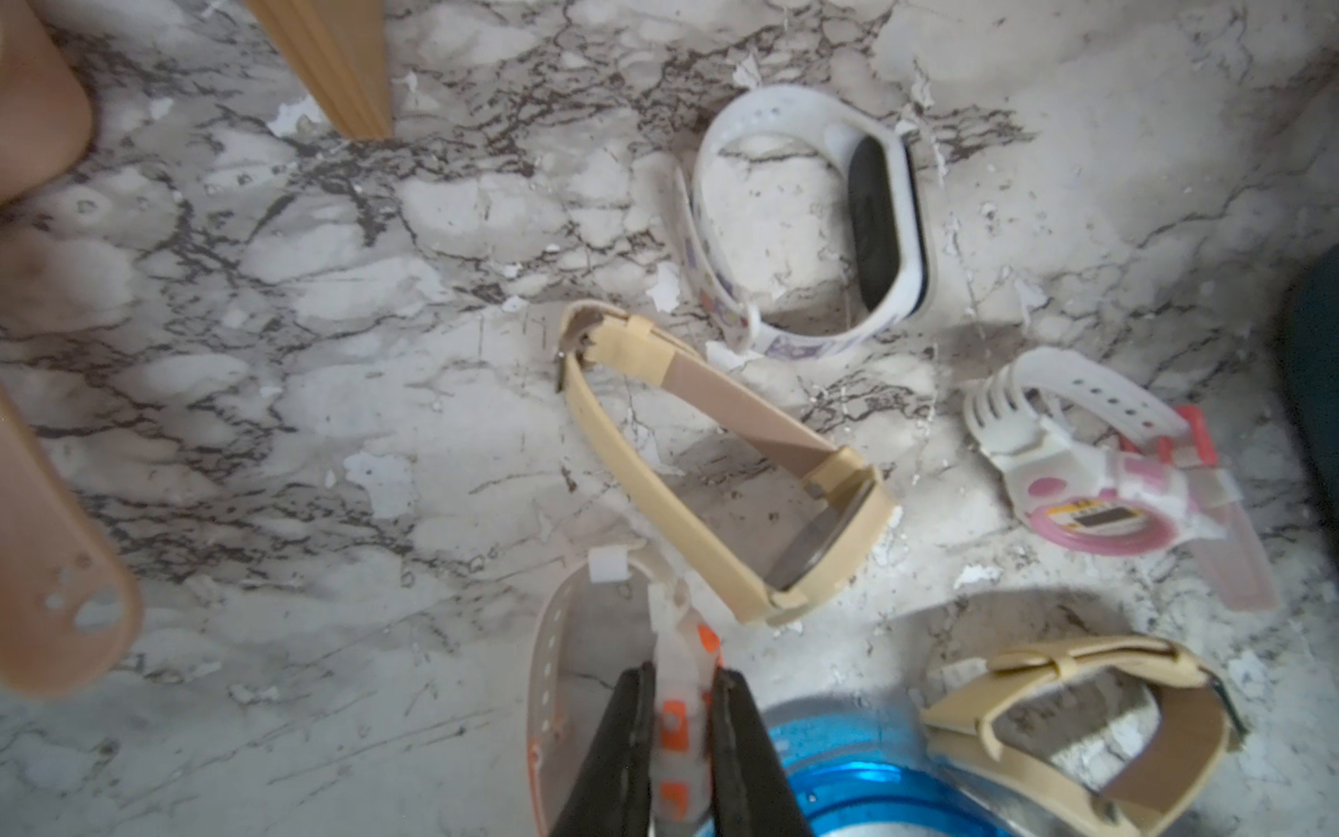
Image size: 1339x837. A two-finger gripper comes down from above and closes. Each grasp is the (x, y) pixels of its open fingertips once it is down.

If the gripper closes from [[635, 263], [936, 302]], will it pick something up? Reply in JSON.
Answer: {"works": true}

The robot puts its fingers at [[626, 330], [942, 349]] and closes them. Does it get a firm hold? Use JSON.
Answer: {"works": false, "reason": "slips"}

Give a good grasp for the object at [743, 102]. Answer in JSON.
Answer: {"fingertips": [[662, 138], [934, 347]]}

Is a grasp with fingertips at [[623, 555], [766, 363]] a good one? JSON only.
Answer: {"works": true}

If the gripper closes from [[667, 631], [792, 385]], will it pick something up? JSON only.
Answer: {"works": true}

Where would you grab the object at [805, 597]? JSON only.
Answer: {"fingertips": [[643, 621], [768, 366]]}

